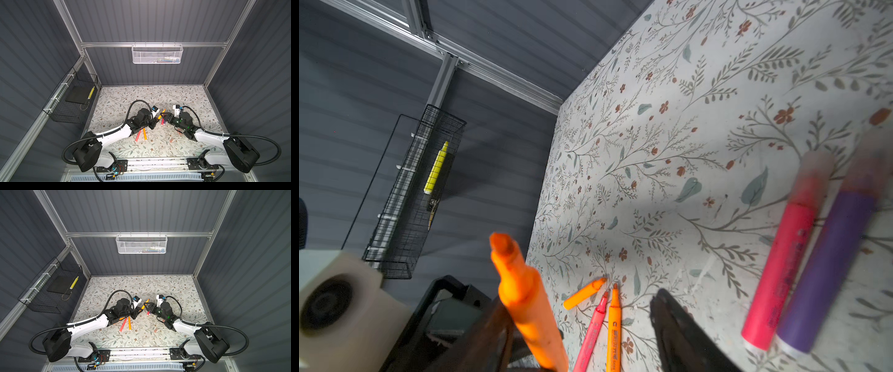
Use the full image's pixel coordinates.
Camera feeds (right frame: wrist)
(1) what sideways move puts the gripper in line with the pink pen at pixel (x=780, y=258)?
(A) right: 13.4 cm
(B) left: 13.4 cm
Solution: A
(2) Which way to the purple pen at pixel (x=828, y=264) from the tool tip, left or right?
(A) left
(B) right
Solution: B
